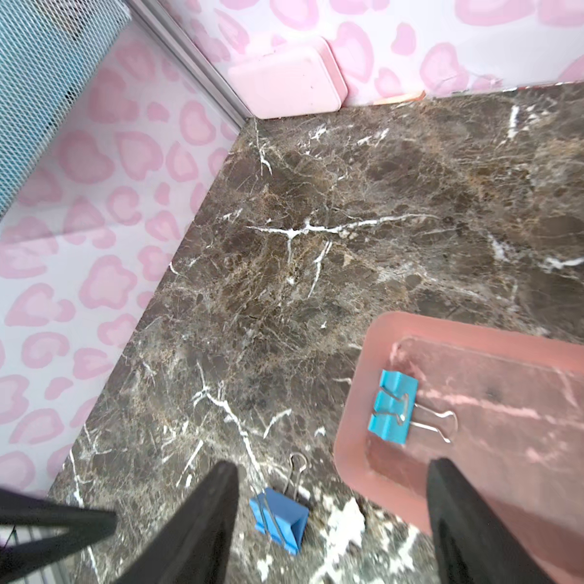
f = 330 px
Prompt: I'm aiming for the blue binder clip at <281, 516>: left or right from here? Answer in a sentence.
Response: For the blue binder clip at <281, 516>, it's left.

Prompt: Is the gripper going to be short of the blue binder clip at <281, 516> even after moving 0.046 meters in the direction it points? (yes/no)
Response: Yes.

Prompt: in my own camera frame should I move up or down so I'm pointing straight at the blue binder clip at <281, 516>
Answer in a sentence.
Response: The answer is down.

